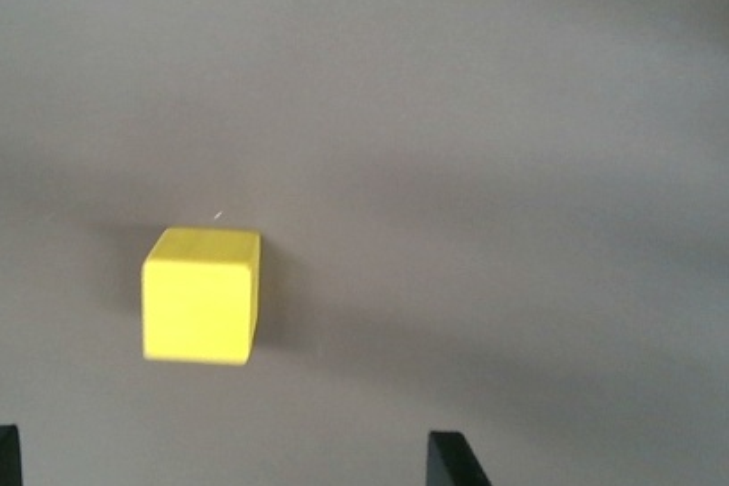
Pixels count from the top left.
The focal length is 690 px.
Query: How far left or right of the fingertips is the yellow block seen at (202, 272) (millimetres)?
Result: 21 millimetres to the left
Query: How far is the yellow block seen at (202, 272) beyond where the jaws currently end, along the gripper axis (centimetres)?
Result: Approximately 14.9 centimetres
